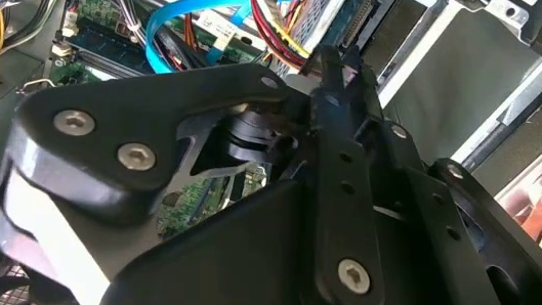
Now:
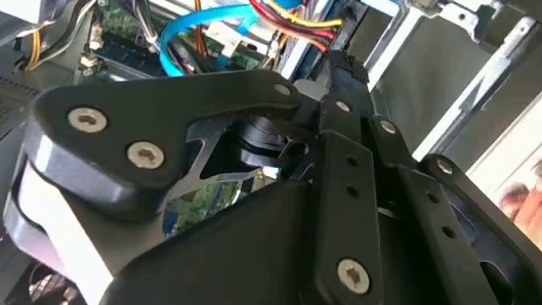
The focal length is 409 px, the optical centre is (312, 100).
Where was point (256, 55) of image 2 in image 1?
[251, 50]
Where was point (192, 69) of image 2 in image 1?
[179, 62]
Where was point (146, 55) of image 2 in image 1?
[126, 45]
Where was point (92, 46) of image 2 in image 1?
[65, 33]
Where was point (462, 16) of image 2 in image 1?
[511, 12]
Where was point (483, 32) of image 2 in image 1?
[535, 31]
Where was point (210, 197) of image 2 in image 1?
[194, 201]
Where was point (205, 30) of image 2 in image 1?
[195, 20]
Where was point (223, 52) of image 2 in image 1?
[215, 45]
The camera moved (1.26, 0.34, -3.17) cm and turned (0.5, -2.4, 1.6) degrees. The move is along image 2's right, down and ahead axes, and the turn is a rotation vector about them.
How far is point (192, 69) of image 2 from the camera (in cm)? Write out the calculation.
In image 1: (179, 62)
Lens distortion: small
Without the rotation = (179, 62) rotated by (-0.5, 2.4, -1.6) degrees = (197, 69)
Parallax in x = 197 − 192 = 5 px, too small to triangulate
Estimated depth ≈ 29.6 cm
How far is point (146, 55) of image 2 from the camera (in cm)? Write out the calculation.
In image 1: (126, 45)
Lens distortion: small
Without the rotation = (126, 45) rotated by (-0.5, 2.4, -1.6) degrees = (145, 54)
Parallax in x = 145 − 146 = -1 px, too small to triangulate
Estimated depth ≈ 34.3 cm
